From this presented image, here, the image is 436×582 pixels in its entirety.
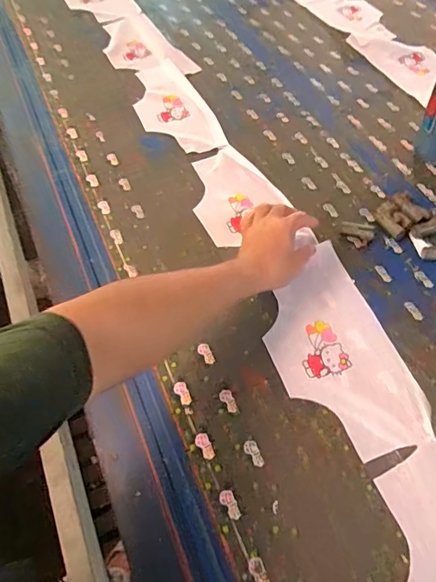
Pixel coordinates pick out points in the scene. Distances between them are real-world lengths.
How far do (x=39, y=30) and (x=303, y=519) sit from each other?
51.90 inches

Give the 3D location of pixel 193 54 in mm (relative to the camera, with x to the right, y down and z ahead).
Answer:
(-58, -585, 1099)

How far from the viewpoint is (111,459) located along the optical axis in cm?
58.2

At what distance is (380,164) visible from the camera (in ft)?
2.709

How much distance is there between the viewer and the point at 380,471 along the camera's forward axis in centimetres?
52.9

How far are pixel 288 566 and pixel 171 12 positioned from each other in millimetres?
1376

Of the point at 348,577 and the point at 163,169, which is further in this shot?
the point at 163,169

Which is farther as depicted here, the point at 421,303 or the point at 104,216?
the point at 104,216

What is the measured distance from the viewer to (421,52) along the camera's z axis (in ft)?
3.376

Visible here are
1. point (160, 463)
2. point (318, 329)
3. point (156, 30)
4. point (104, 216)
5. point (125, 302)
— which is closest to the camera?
point (125, 302)

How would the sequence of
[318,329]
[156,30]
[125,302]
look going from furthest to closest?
1. [156,30]
2. [318,329]
3. [125,302]

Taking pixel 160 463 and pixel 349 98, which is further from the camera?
pixel 349 98

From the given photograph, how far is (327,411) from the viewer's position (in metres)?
0.576

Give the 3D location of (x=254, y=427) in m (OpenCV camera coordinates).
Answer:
(0.048, 0.175, 0.574)

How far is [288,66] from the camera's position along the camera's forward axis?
3.508 feet

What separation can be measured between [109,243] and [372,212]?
1.500 feet

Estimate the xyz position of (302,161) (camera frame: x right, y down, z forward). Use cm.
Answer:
(16.6, -25.1, 84.9)

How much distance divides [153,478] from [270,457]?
145mm

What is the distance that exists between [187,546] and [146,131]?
76.3 cm

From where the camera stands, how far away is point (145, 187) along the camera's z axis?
84.5cm

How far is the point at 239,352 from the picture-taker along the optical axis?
0.633 m

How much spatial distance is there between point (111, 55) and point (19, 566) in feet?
3.482

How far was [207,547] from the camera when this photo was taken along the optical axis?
1.690ft
